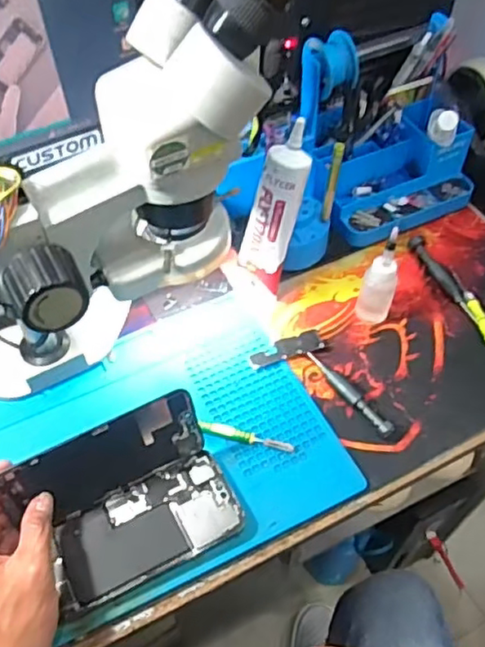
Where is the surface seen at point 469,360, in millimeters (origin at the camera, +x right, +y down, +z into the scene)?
(205, 35, 570)

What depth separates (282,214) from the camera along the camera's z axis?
1.813ft

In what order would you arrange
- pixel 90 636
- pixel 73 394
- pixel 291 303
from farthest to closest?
1. pixel 291 303
2. pixel 73 394
3. pixel 90 636

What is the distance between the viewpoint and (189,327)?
596 mm

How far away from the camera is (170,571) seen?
1.499 feet

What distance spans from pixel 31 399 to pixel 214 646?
0.76 metres

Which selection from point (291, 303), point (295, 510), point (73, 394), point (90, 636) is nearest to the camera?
point (90, 636)

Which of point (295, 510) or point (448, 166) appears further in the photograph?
point (448, 166)

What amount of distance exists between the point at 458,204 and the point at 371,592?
0.42 metres

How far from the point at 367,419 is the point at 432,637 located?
24.8 centimetres

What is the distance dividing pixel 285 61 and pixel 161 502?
17.12 inches

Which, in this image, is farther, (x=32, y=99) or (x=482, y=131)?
(x=482, y=131)

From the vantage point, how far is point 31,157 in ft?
1.80

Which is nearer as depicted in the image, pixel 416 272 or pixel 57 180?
pixel 57 180

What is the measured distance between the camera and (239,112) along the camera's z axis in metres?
0.41

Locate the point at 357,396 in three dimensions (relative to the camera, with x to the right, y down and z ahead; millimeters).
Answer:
(99, 64, 543)

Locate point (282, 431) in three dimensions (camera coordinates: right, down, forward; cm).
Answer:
(3.4, 9.3, 53.1)

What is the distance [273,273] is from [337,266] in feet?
0.26

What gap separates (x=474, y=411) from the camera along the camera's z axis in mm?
539

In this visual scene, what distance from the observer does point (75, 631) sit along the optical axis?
1.429 ft

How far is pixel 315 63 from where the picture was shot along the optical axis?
60.4cm

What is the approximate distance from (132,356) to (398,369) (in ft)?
0.80

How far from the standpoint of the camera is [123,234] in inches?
20.46
